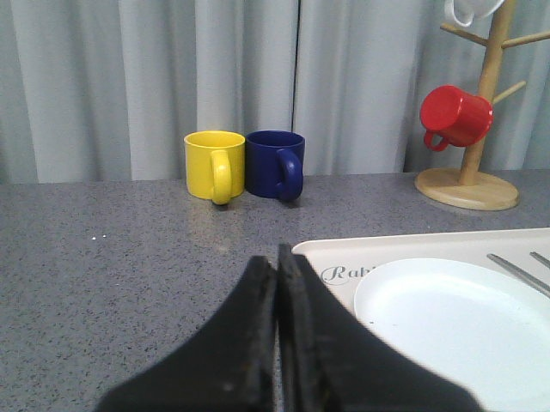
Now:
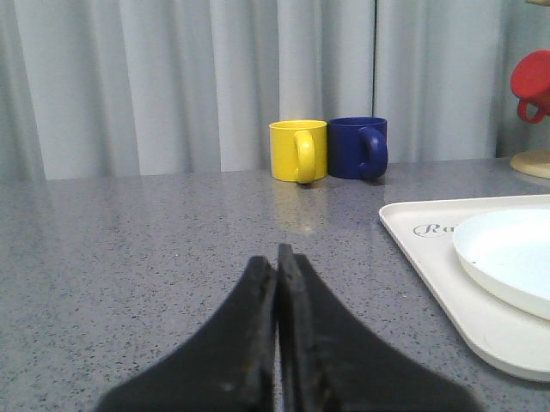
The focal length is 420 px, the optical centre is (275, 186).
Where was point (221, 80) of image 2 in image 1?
[131, 84]
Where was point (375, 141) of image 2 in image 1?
[291, 165]
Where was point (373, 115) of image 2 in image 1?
[292, 128]
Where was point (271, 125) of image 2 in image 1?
[186, 139]
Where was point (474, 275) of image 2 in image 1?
hidden
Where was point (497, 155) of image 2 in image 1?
[404, 169]
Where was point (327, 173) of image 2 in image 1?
[245, 189]
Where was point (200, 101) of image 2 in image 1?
[108, 103]
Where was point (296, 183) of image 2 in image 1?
[211, 202]
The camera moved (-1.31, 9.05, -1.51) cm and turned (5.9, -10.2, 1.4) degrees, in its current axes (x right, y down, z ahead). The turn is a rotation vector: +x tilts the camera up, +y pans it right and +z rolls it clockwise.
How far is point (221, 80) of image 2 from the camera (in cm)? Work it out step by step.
Match in image 1: (131, 84)
Lens distortion: small
With the camera's turn undone = (131, 84) rotated by (-5.9, 10.2, -1.4) degrees = (211, 135)
Disparity in y = 135 − 80 = 55 px
Pixels from centre = 135 − 186 = -51 px
Depth = (focal length × move down − pixels from centre × move ahead) ÷ disparity = (420 × 9.05 − (-51) × (-1.51)) ÷ 55 = (3801 − 77.01) ÷ 55 = 3723.99 ÷ 55 = 67.7 cm
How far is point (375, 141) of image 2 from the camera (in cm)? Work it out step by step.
Match in image 1: (291, 165)
Lens distortion: small
With the camera's turn undone = (291, 165) rotated by (-5.9, 10.2, -1.4) degrees = (367, 207)
Disparity in y = 207 − 141 = 66 px
Pixels from centre = 207 − 186 = 21 px
Depth = (focal length × move down − pixels from centre × move ahead) ÷ disparity = (420 × 9.05 − 21 × (-1.51)) ÷ 66 = (3801 − (-31.71)) ÷ 66 = 3832.71 ÷ 66 = 58.1 cm
